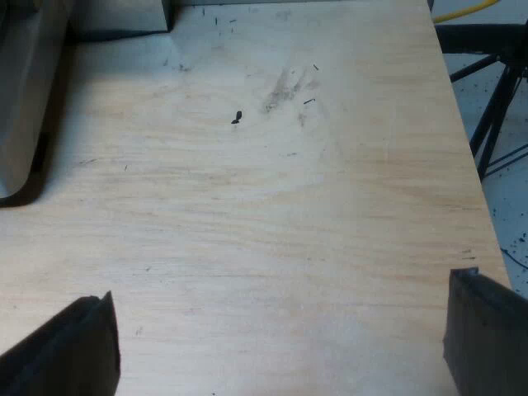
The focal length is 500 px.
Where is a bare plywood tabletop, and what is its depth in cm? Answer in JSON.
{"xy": [272, 214], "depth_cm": 32.4}
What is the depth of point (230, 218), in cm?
32.3
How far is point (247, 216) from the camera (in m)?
0.324
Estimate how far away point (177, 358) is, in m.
0.274
